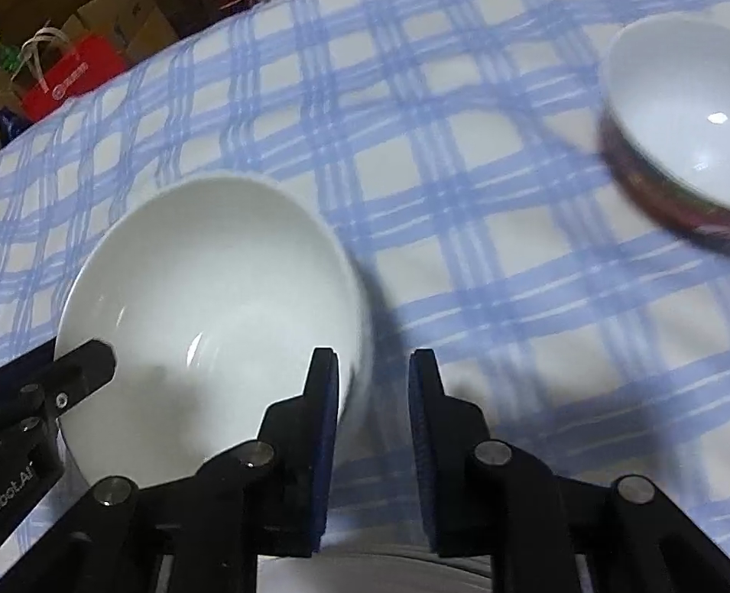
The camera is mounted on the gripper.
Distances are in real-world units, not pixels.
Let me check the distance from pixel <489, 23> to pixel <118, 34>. 36.9 inches.
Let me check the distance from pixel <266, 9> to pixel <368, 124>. 6.5 inches.
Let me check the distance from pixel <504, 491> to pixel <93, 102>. 16.5 inches.
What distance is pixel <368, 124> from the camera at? 9.0 inches.
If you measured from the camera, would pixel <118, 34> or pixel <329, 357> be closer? Pixel <329, 357>.
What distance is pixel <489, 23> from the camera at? 9.7 inches.
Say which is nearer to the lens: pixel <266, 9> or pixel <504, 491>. Pixel <504, 491>.
